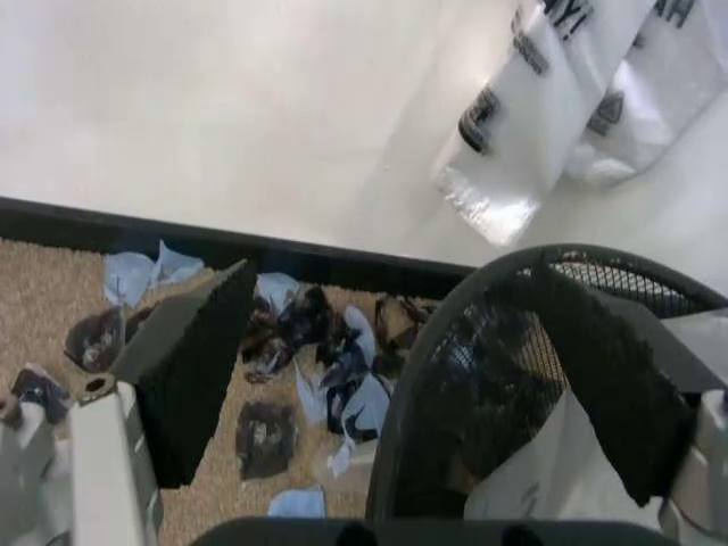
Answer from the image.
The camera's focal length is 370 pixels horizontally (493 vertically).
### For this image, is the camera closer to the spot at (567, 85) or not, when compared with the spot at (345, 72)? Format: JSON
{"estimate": true}

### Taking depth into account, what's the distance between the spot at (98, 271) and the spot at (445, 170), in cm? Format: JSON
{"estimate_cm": 40.5}

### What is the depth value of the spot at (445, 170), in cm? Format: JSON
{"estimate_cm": 27.7}

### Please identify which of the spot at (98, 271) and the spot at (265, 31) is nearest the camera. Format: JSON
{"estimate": "spot at (265, 31)"}

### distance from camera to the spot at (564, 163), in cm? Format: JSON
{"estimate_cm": 26.9}

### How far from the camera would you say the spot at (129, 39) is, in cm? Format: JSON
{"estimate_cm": 30.5}

